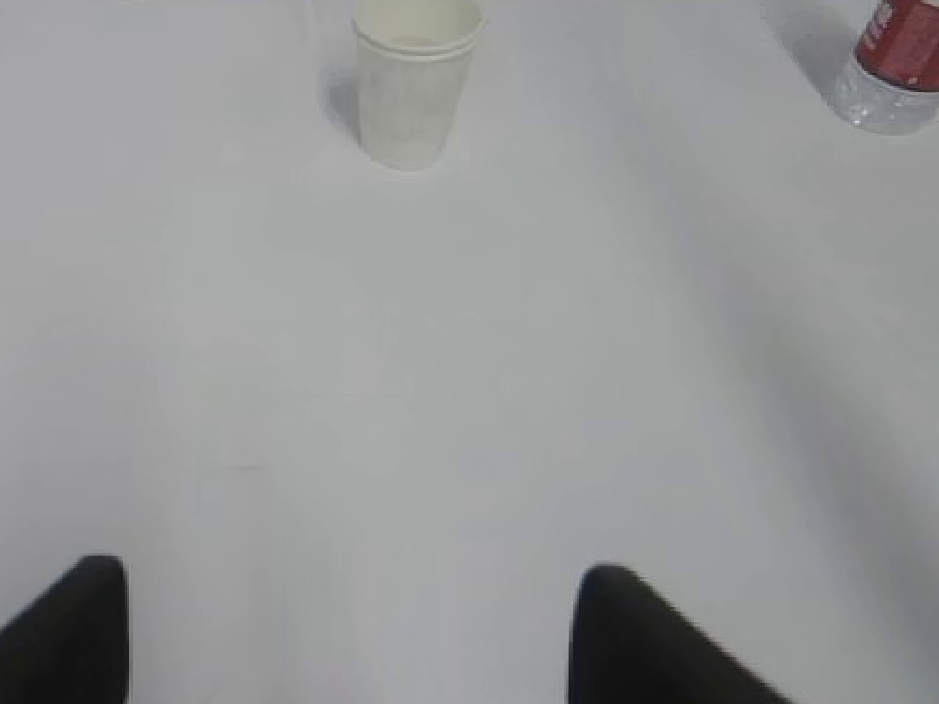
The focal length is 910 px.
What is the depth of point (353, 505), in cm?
35.6
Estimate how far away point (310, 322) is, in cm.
41.9
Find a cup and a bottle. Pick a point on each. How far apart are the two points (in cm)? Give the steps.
Cup: pixel (419, 27), depth ≈ 48.2 cm
Bottle: pixel (887, 84), depth ≈ 50.9 cm
Gap in the image plane ≈ 26.1 cm
Depth gap = 50.9 - 48.2 = 2.7 cm
Distance = sqrt(gap in the image plane^2 + depth gap^2) = sqrt(26.1^2 + 2.7^2) = 26.2 cm
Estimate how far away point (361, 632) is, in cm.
32.2
